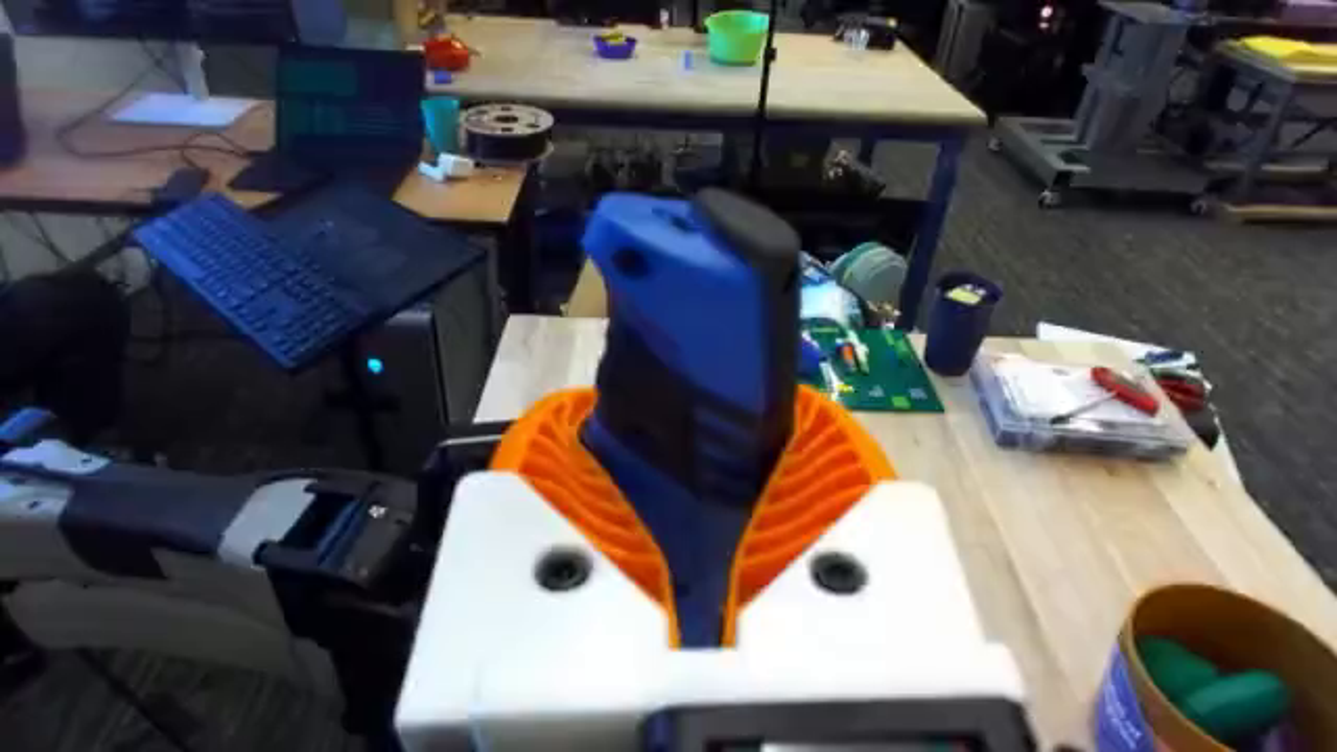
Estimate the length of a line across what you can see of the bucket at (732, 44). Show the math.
Physical span ≈ 17.6 cm
Edges: (709, 38), (765, 38)
Apparent span = 765 - 709 = 56 px
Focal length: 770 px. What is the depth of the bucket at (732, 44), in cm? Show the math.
Depth = focal length · physical span / apparent span = 770 · 17.6 / 56 = 242.0 cm
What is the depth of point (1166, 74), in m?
3.492
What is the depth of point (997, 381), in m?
0.827
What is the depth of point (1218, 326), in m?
2.712
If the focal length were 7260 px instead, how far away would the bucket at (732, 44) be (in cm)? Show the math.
Depth = focal length · physical span / apparent span = 7260 · 17.6 / 56 = 2281.7 cm
